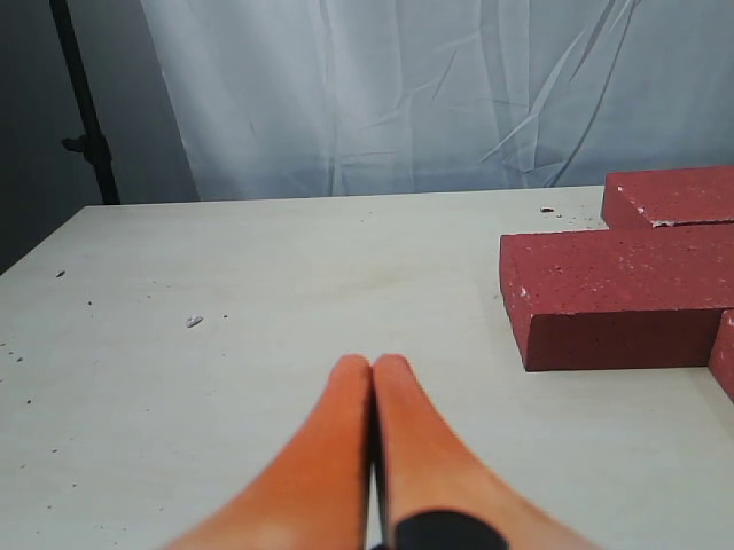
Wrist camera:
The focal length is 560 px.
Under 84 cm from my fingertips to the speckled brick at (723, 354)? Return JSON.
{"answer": true}

